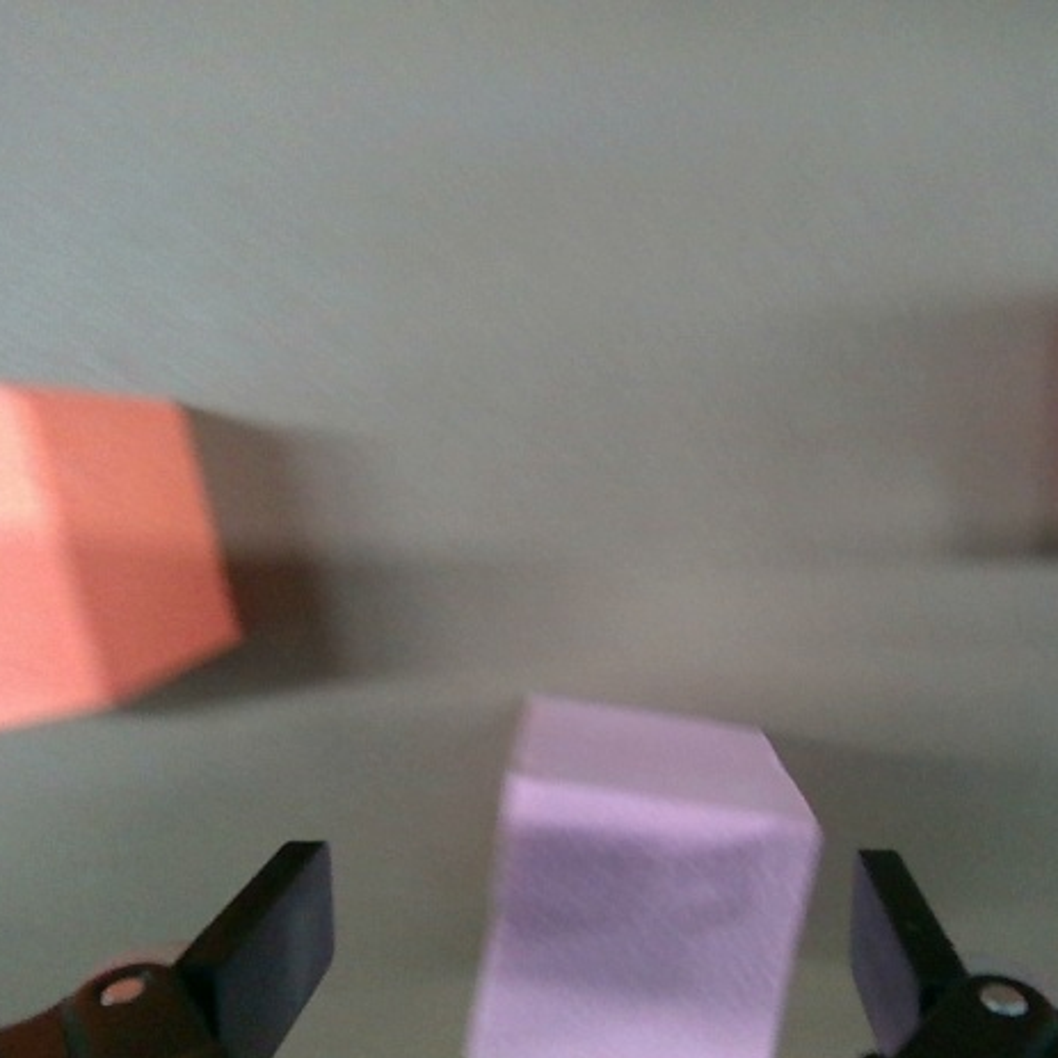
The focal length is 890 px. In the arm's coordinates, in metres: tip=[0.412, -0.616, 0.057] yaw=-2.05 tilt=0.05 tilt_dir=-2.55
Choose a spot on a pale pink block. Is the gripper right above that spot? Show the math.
Pale pink block: at (643, 899)
Going straight down, the gripper lands at: (593, 889)
Gap right in the picture: about 0.009 m
Gap up in the picture: about -0.003 m
Picture right, in the arm's axes = (cos(yaw), sin(yaw)) = (cos(-2.05), sin(-2.05)) = (-0.461, -0.887)
Picture up, in the arm's axes = (-sin(yaw), cos(yaw)) = (0.887, -0.461)
Move = gap right * picture right + gap up * picture up = 0.009 * (-0.461, -0.887) + (-0.003) * (0.887, -0.461) = (-0.007, -0.007) m
Target = tip + move = (0.412, -0.616) + (-0.007, -0.007) = (0.405, -0.623) m
Length of the move = sqrt((-0.007)^2 + (-0.007)^2) = 0.010 m
Lined up (within 0.02 m)? 0.010 < 0.02, so yes
